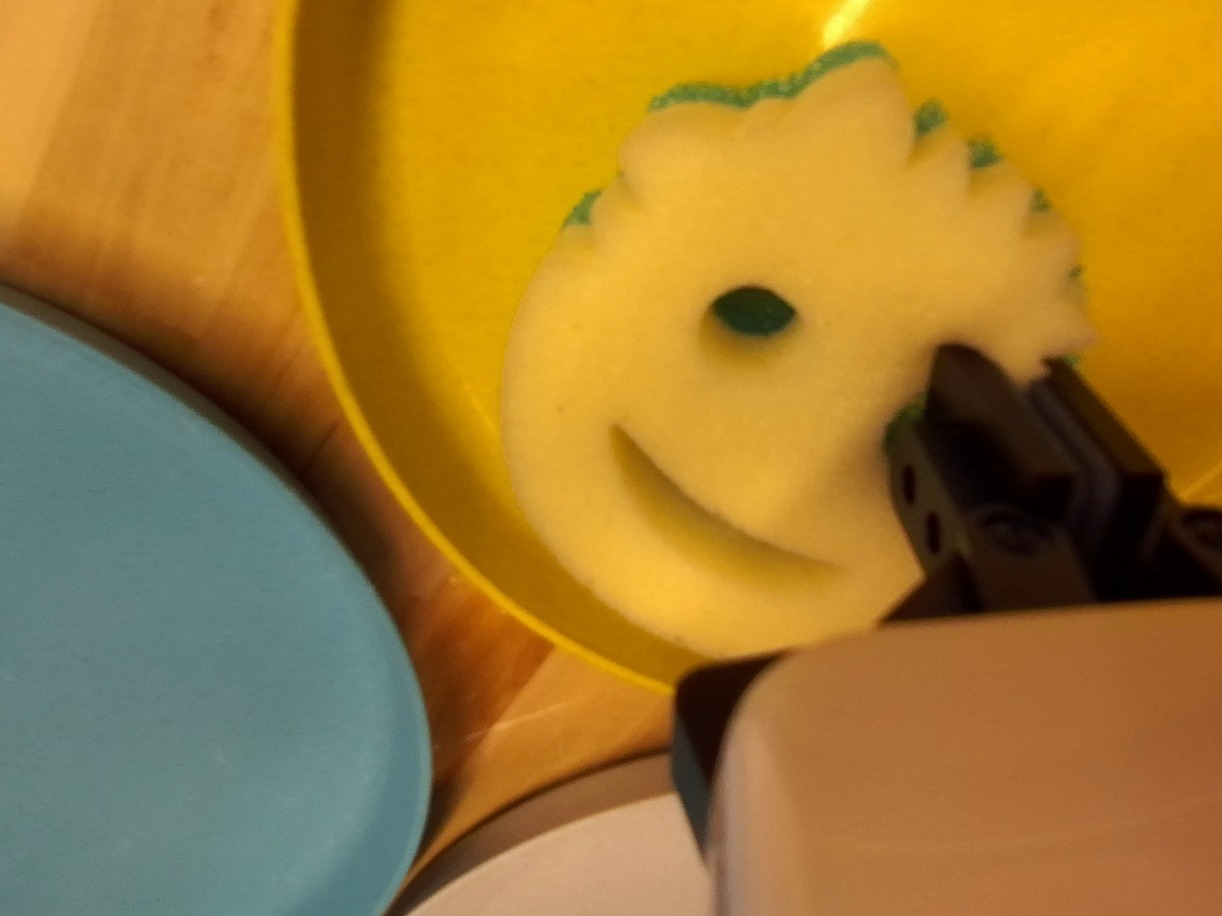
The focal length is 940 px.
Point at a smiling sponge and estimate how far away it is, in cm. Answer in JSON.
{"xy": [807, 241], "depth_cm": 13.8}
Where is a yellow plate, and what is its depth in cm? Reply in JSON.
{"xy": [1221, 94], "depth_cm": 18.6}
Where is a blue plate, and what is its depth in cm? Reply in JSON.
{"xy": [96, 711], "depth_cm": 22.7}
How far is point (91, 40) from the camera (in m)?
0.16
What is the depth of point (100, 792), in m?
0.24
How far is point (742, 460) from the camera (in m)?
0.16
